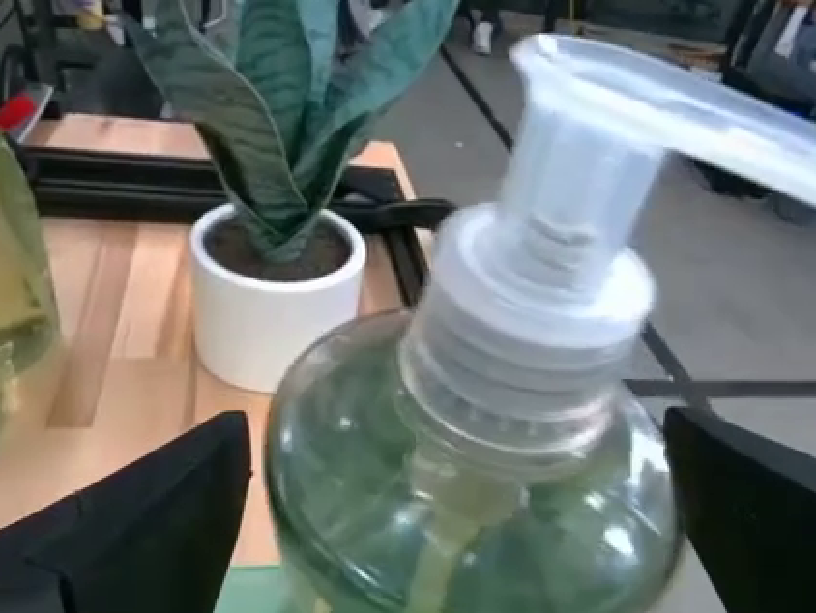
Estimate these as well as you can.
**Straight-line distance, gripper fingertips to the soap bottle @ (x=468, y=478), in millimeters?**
The soap bottle @ (x=468, y=478) is located 24 mm from the end effector's fingertips.

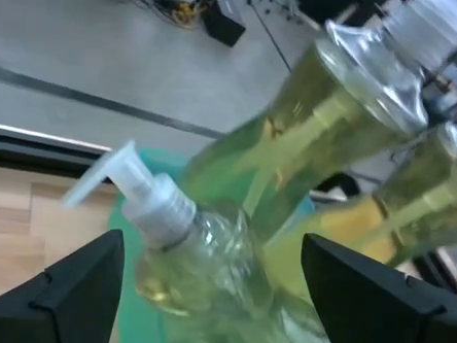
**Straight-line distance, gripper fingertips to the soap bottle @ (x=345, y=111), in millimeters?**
The soap bottle @ (x=345, y=111) is located 87 mm from the end effector's fingertips.

